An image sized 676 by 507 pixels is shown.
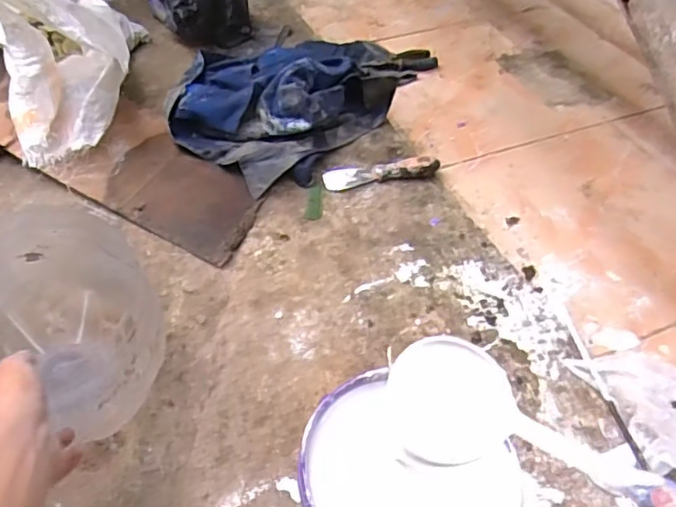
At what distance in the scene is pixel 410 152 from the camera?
1098 millimetres

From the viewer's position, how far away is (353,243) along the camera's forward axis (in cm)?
93.5

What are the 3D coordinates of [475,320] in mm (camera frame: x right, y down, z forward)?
(191, 94, 859)

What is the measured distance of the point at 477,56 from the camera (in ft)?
4.409

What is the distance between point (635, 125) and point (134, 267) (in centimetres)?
100.3

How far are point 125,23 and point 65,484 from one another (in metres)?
0.925

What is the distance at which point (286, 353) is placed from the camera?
0.787m

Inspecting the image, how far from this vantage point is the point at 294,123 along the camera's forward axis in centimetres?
101.0

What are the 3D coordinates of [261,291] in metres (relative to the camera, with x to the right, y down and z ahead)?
(-0.109, 0.055, 0.856)

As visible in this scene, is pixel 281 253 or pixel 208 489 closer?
pixel 208 489

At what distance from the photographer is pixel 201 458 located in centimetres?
70.0

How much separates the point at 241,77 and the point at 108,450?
638 millimetres

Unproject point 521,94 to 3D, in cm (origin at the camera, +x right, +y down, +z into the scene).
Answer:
(37.3, -32.6, 126.2)

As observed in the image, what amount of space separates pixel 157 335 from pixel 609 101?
103.7cm

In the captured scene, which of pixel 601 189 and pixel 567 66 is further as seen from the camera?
pixel 567 66

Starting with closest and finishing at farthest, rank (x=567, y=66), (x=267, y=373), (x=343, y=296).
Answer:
(x=267, y=373) < (x=343, y=296) < (x=567, y=66)

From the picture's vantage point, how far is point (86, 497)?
0.642m

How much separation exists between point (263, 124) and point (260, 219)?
0.171 metres

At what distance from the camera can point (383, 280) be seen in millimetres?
892

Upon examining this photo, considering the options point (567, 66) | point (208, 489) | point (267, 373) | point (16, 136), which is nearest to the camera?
point (208, 489)

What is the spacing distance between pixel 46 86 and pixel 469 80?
0.816 m

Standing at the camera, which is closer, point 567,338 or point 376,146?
point 567,338

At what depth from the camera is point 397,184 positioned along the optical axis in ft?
3.384
